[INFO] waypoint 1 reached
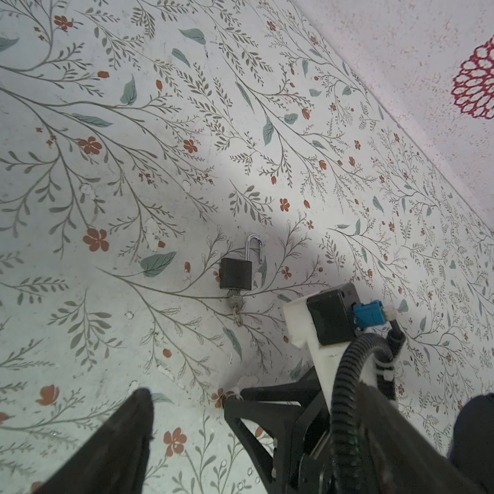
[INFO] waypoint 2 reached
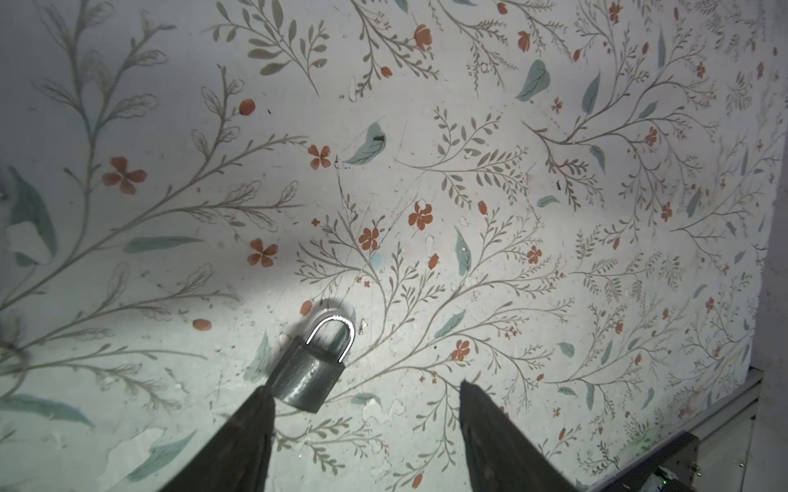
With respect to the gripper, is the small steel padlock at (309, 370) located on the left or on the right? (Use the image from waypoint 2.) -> Left
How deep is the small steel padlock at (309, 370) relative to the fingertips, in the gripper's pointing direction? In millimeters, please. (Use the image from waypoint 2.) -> 38 mm
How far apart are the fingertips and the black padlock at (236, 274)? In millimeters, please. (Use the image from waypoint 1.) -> 181 mm
